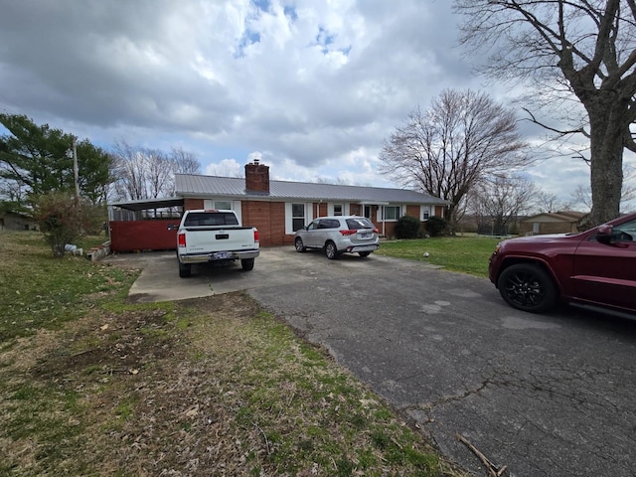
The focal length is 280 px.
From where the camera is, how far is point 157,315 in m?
4.46

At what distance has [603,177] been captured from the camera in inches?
285

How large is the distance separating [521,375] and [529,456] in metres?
1.14

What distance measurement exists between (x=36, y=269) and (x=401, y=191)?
79.6ft

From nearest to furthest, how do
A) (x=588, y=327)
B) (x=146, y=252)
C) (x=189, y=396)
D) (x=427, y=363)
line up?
(x=189, y=396) → (x=427, y=363) → (x=588, y=327) → (x=146, y=252)

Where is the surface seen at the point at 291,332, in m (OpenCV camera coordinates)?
(-0.36, 1.27, 3.77)

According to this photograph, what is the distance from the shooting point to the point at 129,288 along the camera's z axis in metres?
6.22

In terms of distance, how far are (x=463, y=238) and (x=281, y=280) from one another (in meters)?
17.5

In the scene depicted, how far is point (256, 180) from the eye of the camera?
15.8 m

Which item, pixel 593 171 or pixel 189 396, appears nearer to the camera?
pixel 189 396

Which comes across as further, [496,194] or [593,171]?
[496,194]

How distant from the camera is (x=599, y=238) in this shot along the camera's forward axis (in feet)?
12.2

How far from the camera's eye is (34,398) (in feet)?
7.72

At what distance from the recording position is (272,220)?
15.5m

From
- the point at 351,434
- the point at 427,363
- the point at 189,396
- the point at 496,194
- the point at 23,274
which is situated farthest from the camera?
the point at 496,194

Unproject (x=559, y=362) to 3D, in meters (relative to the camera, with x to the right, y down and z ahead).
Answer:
(2.58, 1.32, 2.96)

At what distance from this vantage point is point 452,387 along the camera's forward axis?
2.53 metres

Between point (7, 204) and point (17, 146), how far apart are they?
4.39m

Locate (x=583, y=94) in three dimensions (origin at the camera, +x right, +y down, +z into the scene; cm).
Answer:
(724, -391, 758)

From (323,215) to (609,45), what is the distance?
12890 millimetres

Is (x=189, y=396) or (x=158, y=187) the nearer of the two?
(x=189, y=396)

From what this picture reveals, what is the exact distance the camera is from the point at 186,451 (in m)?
1.81

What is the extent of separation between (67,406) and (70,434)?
0.42 meters
